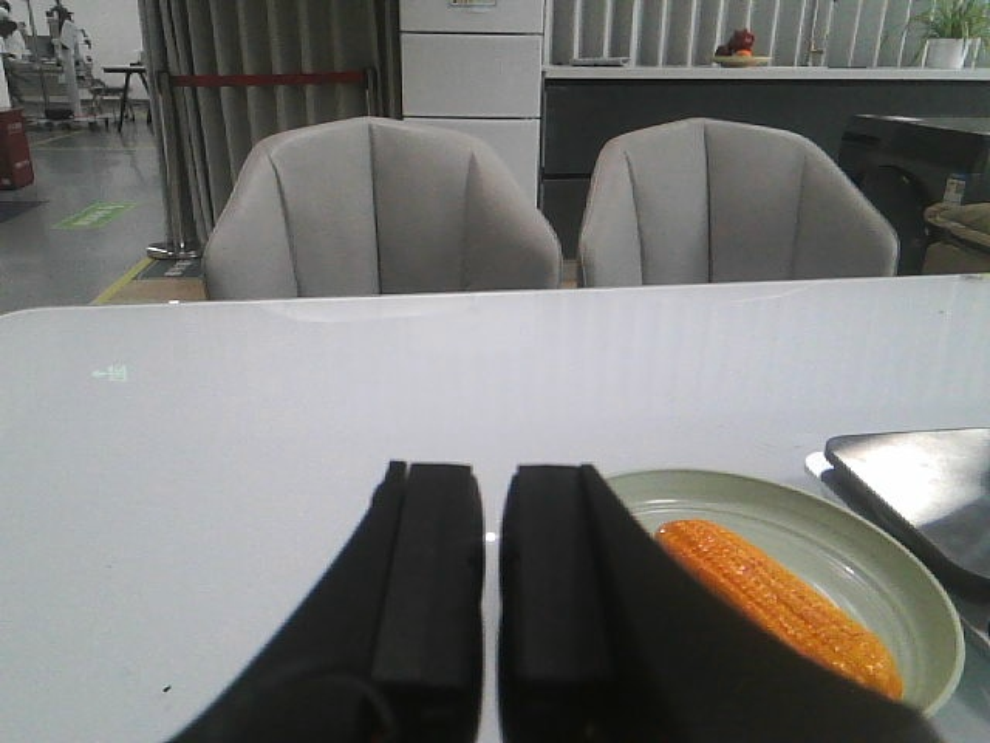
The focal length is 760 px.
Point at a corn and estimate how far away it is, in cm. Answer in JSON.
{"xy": [737, 571], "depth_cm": 34.6}
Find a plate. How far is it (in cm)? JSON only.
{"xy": [837, 550], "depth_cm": 40.9}
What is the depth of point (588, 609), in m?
0.085
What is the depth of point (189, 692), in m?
0.336
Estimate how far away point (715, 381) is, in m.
0.654
